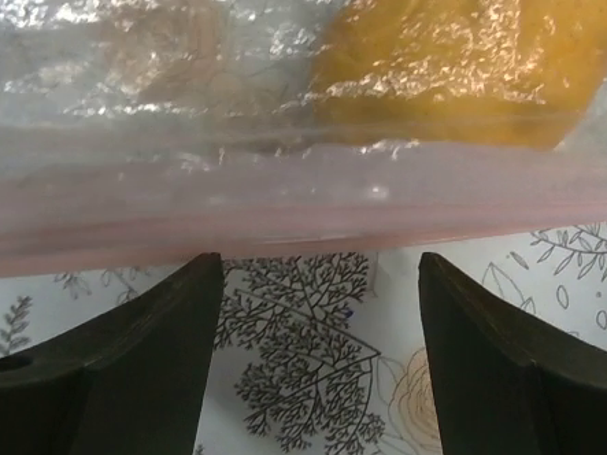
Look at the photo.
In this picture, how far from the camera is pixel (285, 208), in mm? Roughly 167 millimeters.
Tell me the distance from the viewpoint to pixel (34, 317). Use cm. It's about 17.0 centimeters away.
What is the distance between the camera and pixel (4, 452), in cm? Depth: 5.7 centimeters.
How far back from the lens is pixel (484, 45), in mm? 126 millimeters from the camera.
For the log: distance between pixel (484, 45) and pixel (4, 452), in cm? Roughly 12.1 centimeters in a straight line.
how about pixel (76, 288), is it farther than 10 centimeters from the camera Yep
